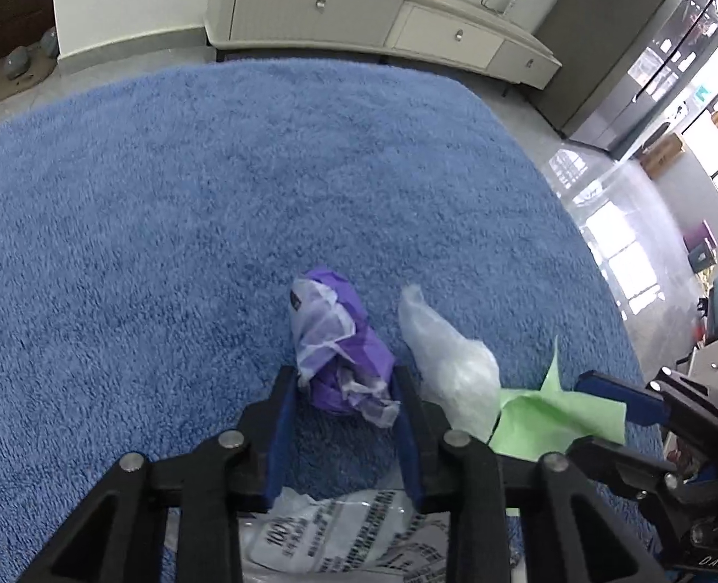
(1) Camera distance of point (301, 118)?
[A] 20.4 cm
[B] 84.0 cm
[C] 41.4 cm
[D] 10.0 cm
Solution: A
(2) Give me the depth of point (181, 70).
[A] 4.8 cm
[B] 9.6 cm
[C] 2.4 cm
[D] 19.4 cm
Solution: D
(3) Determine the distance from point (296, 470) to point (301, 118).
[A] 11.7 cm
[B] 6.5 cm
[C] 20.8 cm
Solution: C
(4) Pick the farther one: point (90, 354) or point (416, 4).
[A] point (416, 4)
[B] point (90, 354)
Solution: A
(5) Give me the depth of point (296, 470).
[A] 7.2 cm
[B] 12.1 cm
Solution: B
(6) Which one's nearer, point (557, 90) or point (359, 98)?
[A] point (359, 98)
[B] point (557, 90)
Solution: A
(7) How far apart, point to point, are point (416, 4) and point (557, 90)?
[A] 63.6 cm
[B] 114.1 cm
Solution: B
